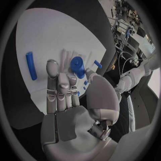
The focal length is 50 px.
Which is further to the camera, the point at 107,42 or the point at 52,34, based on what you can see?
the point at 107,42

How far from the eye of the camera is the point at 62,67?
5.03 inches

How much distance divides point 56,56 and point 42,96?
13.3cm

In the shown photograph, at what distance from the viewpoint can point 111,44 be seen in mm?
256

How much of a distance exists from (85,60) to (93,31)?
3.69 inches

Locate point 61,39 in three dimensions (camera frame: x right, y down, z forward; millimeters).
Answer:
(-39, -75, 84)

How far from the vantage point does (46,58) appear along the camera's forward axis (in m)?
0.085

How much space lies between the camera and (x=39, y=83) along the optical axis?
0.334 feet

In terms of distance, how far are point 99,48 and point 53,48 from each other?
0.677 feet

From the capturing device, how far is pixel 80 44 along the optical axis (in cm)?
12.0

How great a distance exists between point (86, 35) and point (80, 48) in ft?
0.127

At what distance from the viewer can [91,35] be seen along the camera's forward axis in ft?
0.394

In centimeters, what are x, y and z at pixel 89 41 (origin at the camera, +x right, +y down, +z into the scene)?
(3.4, -10.6, 13.1)

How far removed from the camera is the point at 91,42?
0.140m

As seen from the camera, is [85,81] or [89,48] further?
[85,81]

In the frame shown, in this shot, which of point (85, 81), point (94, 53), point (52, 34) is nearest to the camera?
point (52, 34)

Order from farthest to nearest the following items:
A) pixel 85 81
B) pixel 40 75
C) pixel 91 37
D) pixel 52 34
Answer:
pixel 85 81, pixel 91 37, pixel 40 75, pixel 52 34

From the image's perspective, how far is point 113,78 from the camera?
2.408 meters

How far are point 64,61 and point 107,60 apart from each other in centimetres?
45.7

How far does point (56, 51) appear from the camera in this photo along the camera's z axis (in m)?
0.092

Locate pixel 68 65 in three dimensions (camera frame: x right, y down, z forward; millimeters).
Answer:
(-34, -38, 137)

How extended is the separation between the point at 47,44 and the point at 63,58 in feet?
0.173

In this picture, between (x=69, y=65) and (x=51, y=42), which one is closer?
(x=51, y=42)
